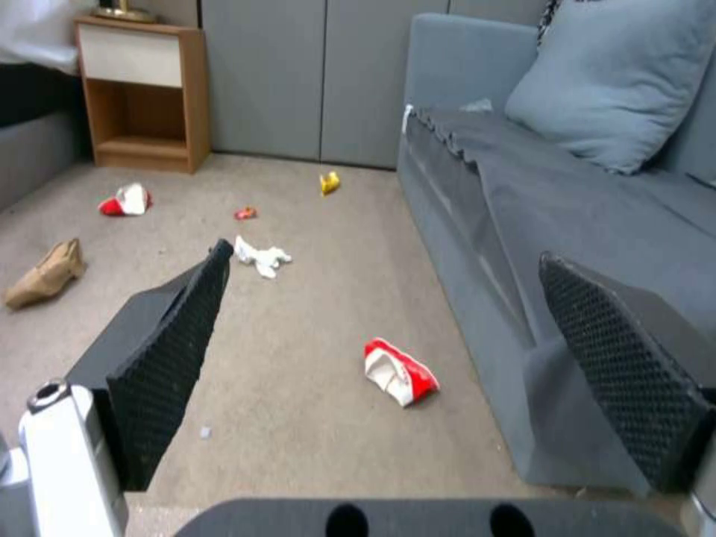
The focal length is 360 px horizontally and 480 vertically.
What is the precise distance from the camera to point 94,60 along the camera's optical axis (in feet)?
4.28

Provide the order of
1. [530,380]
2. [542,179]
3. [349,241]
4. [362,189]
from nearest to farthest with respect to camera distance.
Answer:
[530,380] < [542,179] < [349,241] < [362,189]

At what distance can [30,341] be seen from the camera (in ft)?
2.33

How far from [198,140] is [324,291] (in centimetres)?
96.4

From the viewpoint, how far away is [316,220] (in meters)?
1.27

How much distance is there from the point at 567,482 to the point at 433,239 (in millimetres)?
643

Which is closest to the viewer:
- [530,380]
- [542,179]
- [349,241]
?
[530,380]

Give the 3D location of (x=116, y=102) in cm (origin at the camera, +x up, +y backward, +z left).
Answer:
(53.2, -153.4, 103.4)

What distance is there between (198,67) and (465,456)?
1.52 metres

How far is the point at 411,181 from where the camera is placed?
56.33 inches

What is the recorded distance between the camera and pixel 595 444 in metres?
0.46

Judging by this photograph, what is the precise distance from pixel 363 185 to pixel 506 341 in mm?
1091

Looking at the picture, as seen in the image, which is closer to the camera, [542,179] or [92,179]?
[542,179]

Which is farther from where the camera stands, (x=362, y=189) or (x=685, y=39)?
(x=362, y=189)

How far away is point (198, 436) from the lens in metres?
0.57

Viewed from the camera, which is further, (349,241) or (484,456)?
(349,241)

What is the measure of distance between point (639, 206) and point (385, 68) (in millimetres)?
1217

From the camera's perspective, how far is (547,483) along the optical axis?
54.4 centimetres

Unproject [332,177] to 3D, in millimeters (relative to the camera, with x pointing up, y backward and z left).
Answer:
(292, -1546, 115)

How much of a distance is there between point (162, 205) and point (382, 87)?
1.04 meters

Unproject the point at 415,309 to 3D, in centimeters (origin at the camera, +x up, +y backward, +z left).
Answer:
(-7.6, -91.1, -13.9)

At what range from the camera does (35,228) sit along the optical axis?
1.03m

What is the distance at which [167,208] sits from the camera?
4.037ft
